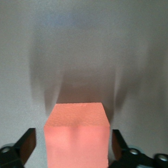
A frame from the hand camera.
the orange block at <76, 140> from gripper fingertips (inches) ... 1.8
